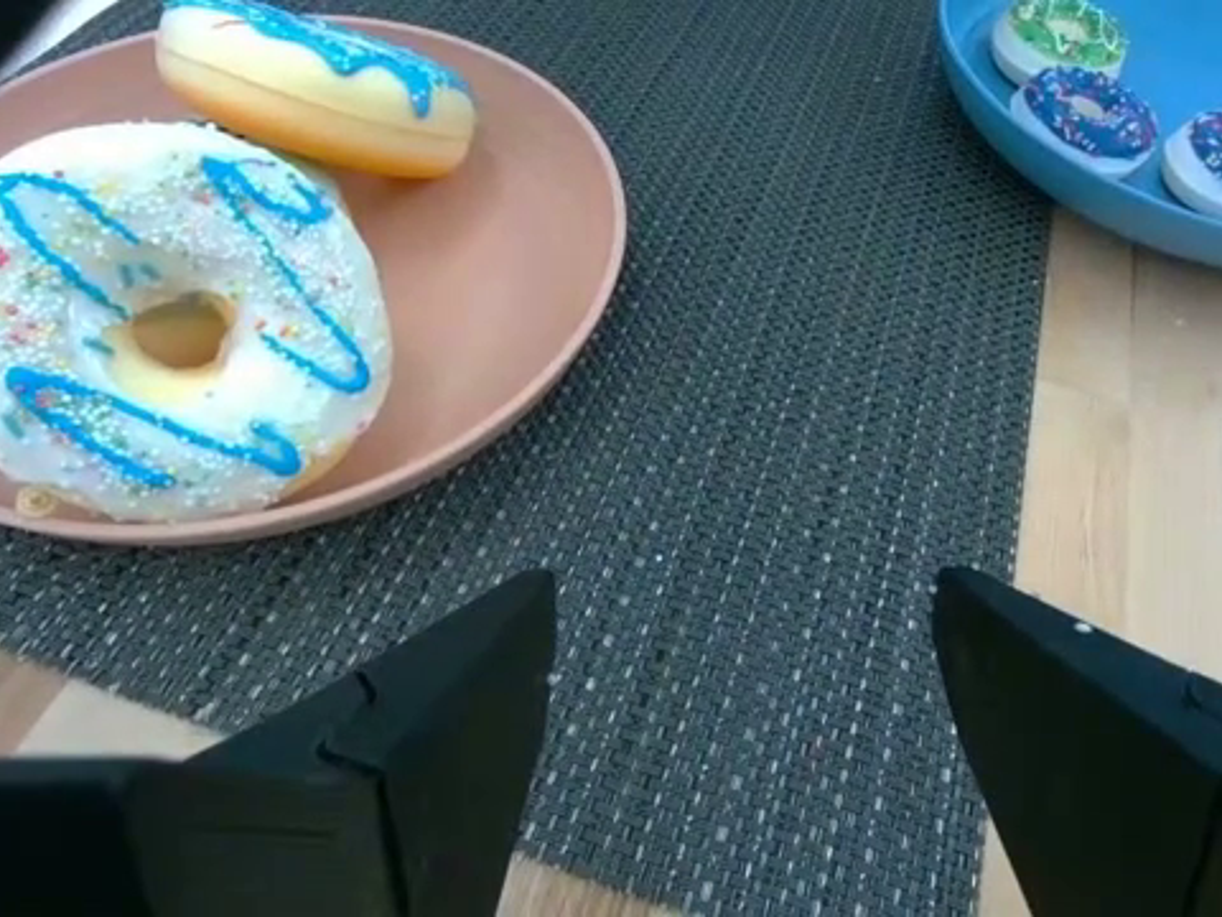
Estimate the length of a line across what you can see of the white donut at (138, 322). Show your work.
Real size ≈ 7.5 cm
Edges: (141, 126), (161, 520)
Apparent size = sqrt((161 - 141)^2 + (520 - 126)^2) = 395 px
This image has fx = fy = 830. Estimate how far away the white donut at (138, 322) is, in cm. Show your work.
Distance from the camera = focal length * real size / apparent size = 830 * 7.5 / 395 = 15.8 cm
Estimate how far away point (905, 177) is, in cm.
27.1
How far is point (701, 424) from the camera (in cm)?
20.9
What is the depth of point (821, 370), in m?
0.222
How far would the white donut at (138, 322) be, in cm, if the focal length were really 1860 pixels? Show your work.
Distance from the camera = focal length * real size / apparent size = 1860 * 7.5 / 395 = 35.3 cm
